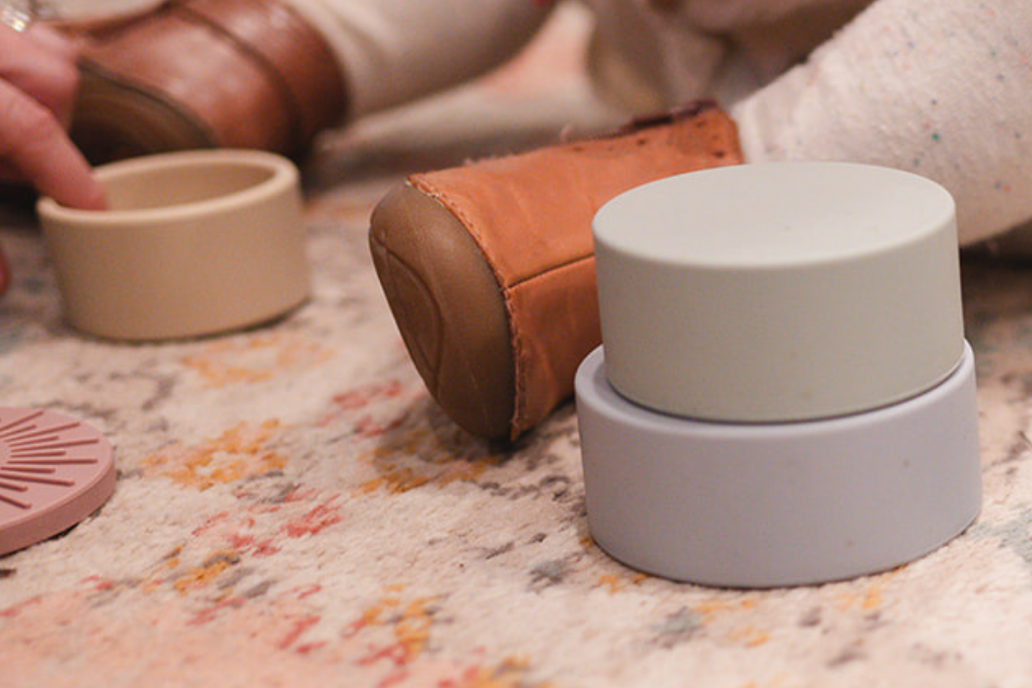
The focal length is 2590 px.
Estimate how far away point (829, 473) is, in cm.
52.2
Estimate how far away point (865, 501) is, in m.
0.527
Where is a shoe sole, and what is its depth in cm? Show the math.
Location: (445, 307)
Edge pixels: (396, 186), (500, 443)
Apparent size = sqrt((500 - 396)^2 + (443 - 186)^2) = 277 px
True size ≈ 6.2 cm
Distance from the camera = focal length * true size / apparent size = 2590 * 6.2 / 277 = 58.0 cm
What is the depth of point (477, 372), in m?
0.579
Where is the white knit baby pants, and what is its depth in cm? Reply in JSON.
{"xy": [885, 39], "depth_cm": 61.2}
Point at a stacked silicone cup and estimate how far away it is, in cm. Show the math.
Location: (780, 375)
Edge pixels: (745, 587), (811, 164)
Apparent size = sqrt((811 - 745)^2 + (587 - 164)^2) = 428 px
True size ≈ 8.7 cm
Distance from the camera = focal length * true size / apparent size = 2590 * 8.7 / 428 = 52.6 cm
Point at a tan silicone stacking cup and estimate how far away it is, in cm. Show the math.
Location: (183, 247)
Edge pixels: (58, 271), (301, 223)
Apparent size = sqrt((301 - 58)^2 + (271 - 223)^2) = 248 px
True size ≈ 6.4 cm
Distance from the camera = focal length * true size / apparent size = 2590 * 6.4 / 248 = 66.8 cm
